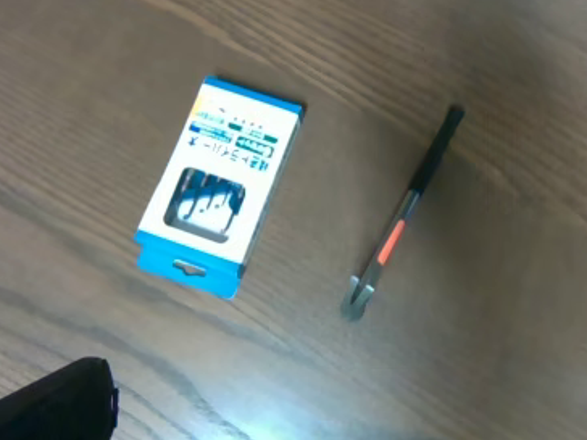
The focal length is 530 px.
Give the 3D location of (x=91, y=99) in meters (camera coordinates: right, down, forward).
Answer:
(-0.156, -0.096, 0.435)

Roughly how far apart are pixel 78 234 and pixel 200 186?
0.101 metres

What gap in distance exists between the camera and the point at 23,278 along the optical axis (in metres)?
0.414

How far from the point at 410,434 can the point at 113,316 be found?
0.746ft

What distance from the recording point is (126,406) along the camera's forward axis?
390mm

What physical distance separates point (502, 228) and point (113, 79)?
1.074ft

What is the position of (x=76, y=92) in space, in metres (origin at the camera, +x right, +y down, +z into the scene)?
(-0.168, -0.101, 0.437)

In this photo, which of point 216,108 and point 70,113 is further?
point 70,113

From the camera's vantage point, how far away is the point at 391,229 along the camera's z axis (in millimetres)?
374

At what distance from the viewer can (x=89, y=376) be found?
0.096m

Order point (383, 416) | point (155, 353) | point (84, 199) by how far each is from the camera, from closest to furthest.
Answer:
point (383, 416), point (155, 353), point (84, 199)

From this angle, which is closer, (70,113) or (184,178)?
(184,178)

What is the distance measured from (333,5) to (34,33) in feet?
0.794

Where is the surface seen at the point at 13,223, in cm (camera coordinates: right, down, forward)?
(-20.4, 0.1, 42.2)

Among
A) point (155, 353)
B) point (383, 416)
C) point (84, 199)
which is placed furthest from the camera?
point (84, 199)

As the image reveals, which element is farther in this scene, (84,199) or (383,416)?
(84,199)

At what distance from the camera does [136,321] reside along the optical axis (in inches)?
15.74

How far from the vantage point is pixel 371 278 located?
36.9 cm

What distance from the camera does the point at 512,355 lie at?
0.368 metres

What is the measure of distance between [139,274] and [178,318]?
4.3cm

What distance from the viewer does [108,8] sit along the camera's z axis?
448 millimetres

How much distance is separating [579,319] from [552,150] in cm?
13.3

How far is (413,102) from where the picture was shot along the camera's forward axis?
1.342 feet
